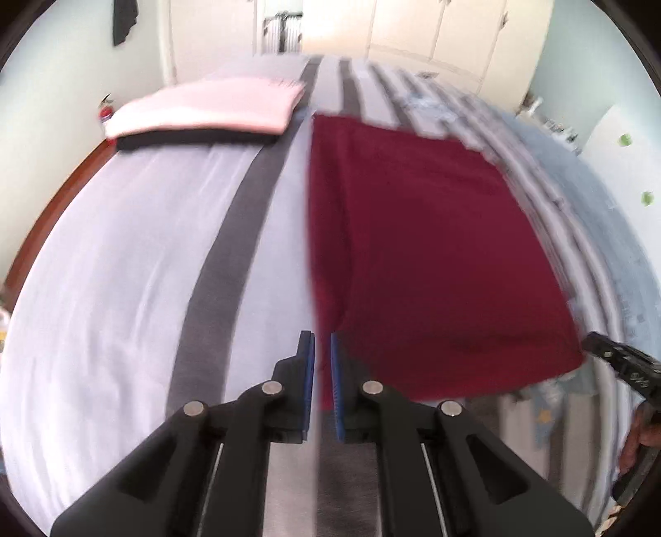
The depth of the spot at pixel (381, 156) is 23.1 cm.
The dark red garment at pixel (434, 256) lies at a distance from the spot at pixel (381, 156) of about 12.3 cm.
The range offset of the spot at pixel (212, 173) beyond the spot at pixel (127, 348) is 9.8 cm.
